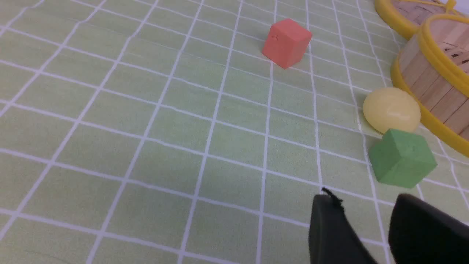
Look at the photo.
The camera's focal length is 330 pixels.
Q1. More than 4 inches wide: is that true of the green cube at pixel (403, 160)?
A1. No.

Q2. I'd like to know the width of the red cube at pixel (288, 37). Answer in a sentence.
A2. A gripper closing on the red cube at pixel (288, 37) needs an opening of about 1.8 inches.

Q3. the green cube at pixel (403, 160) vs the red cube at pixel (288, 37), which is further away
Answer in a sentence.
A3. In this photo, of the green cube at pixel (403, 160) and the red cube at pixel (288, 37), the more distant one is the red cube.

